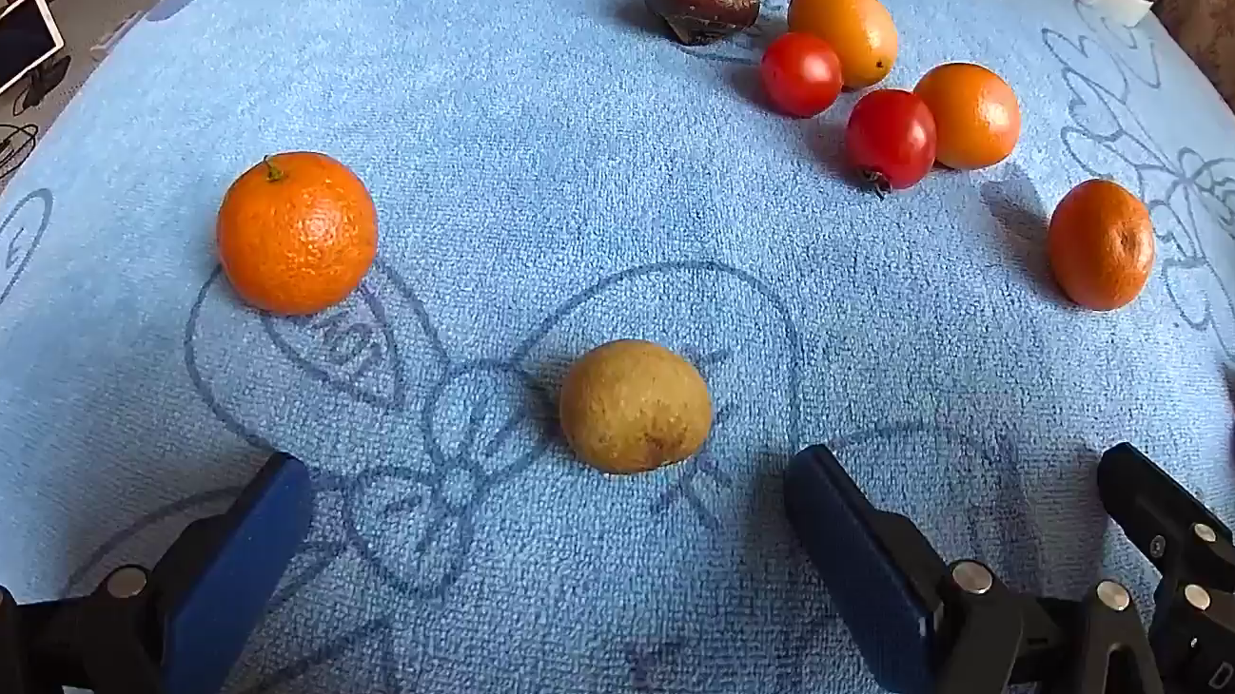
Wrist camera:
If someone slid the tan round fruit at pixel 637,395 over to the mandarin, would it travel up or down in the frame?

up

Hey, can you tell me if the tan round fruit at pixel 637,395 is wider than 5.9 cm? Yes or no?

no

Looking from the mandarin in the image, is the blue towel-like cloth at pixel 518,63 up or down?

up

Horizontally in the photo, is the path from the tan round fruit at pixel 637,395 to the mandarin to the right or to the left?

left

Is the tan round fruit at pixel 637,395 positioned nearer to the camera than the blue towel-like cloth at pixel 518,63, or farther away from it? Answer with closer or farther.

closer

